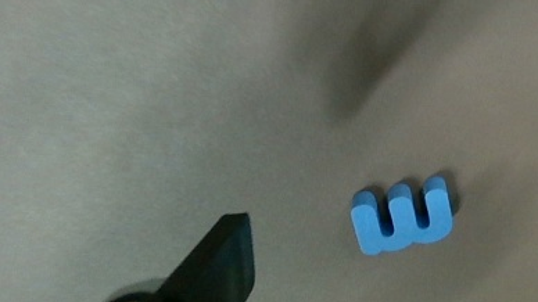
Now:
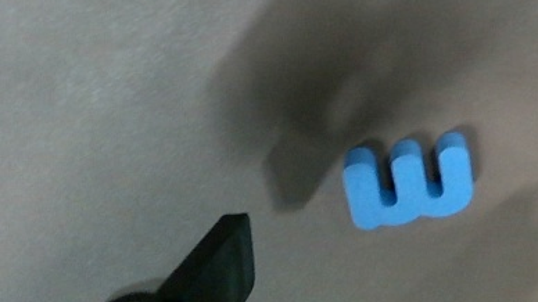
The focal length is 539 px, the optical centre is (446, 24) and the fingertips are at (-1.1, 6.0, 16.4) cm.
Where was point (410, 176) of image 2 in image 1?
[403, 213]
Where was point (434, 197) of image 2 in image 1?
[423, 228]
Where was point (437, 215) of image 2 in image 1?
[426, 241]
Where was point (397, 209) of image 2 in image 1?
[394, 238]
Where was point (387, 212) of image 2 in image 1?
[387, 241]
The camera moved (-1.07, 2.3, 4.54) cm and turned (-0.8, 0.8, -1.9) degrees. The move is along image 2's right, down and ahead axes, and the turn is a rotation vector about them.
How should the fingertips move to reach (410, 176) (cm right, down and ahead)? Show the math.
Match in image 1: (403, 213)
Lens distortion: small
With the camera's turn undone = (403, 213) rotated by (0.8, -0.8, 1.9) degrees = (390, 203)
Shift in y = 203 − 176 = 27 px
Pixels from centre = 203 − 24 = 179 px
Depth = (focal length × move down − pixels from centre × move ahead) / shift = (539 × 2.3 − 179 × 4.54) / 27 = (1239.7 − 812.66) / 27 = 427.04 / 27 = 15.8 cm
Right of the camera = (x − centre x) × depth / focal length = (410 − 446) × 15.8 / 539 = -1.1 cm
Down from the camera = (y − centre y) × depth / focal length = (176 − 24) × 15.8 / 539 = 4.5 cm
Offset = (right, down, depth) − fingertips = (-1.1, 4.5, 15.8) − (-1.1, 6.0, 16.4) = (0.0, -1.5, -0.6) cm
Between the fingers? maybe
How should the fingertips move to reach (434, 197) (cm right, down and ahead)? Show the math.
Match in image 1: (423, 228)
Lens distortion: small
With the camera's turn undone = (423, 228) rotated by (0.8, -0.8, 1.9) degrees = (409, 219)
Shift in x = 409 − 434 = -25 px
Pixels from centre = 409 − 446 = -37 px
Depth = (focal length × move right − pixels from centre × move ahead) / shift = (539 × (-1.07) − (-37) × 4.54) / (-25) = (-576.73 − (-167.98)) / (-25) = -408.75 / (-25) = 16.4 cm
Right of the camera = (x − centre x) × depth / focal length = (434 − 446) × 16.4 / 539 = -0.4 cm
Down from the camera = (y − centre y) × depth / focal length = (197 − 24) × 16.4 / 539 = 5.3 cm
Offset = (right, down, depth) − fingertips = (-0.4, 5.3, 16.4) − (-1.1, 6.0, 16.4) = (0.7, -0.7, 0.0) cm
Between the fingers? yes
